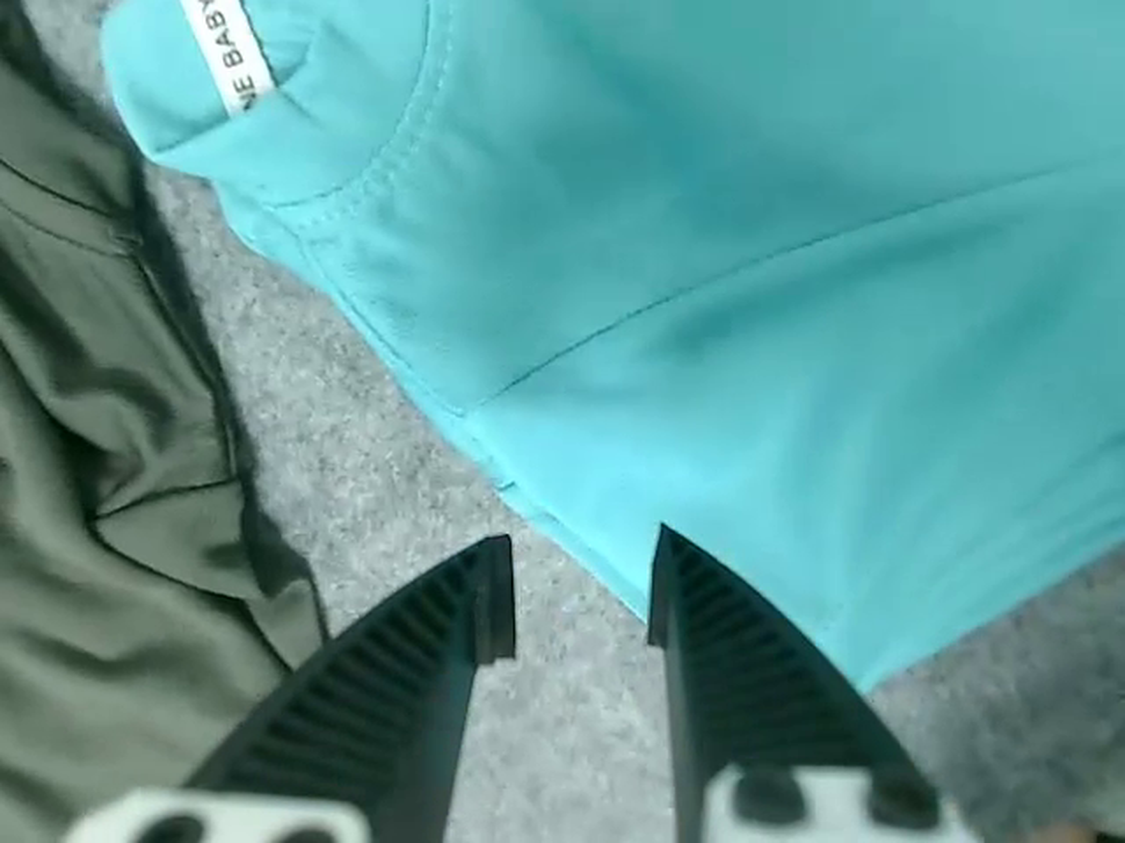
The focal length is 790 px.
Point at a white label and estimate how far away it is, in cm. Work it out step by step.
Pixel: (234, 50)
Edge pixels: (206, 58), (256, 37)
Size in pixels = sqrt((256 - 206)^2 + (58 - 37)^2) = 54 px
Real size: about 1.2 cm
Depth = focal length * real size / size in pixels = 790 * 1.2 / 54 = 17.6 cm
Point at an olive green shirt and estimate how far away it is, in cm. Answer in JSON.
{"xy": [88, 529], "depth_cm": 17.4}
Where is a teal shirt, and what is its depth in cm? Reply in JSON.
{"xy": [791, 264], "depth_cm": 16.1}
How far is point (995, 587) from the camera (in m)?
0.169
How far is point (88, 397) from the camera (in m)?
0.171
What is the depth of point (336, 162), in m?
0.166
